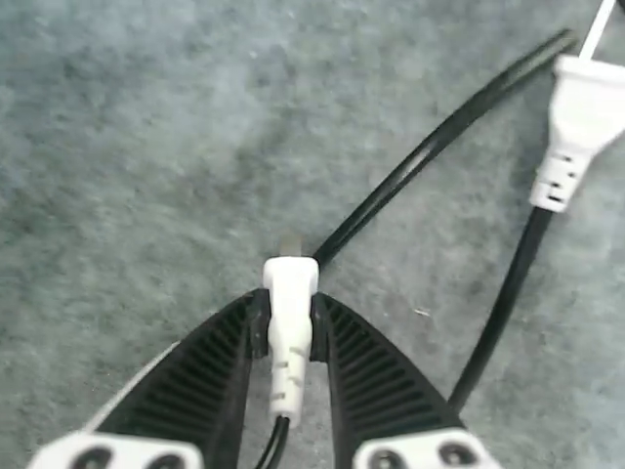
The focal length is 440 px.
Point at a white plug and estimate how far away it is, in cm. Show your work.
Position in the image: (289, 277)
Endpoints: (291, 257), (291, 427)
Size in pixels = 427 - 257 = 170 px
Actual size ≈ 4.6 cm
Depth = focal length · actual size / size in pixels = 440 · 4.6 / 170 = 11.9 cm
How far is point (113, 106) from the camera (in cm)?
11.8
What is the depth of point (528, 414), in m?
0.164
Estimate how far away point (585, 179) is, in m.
0.130
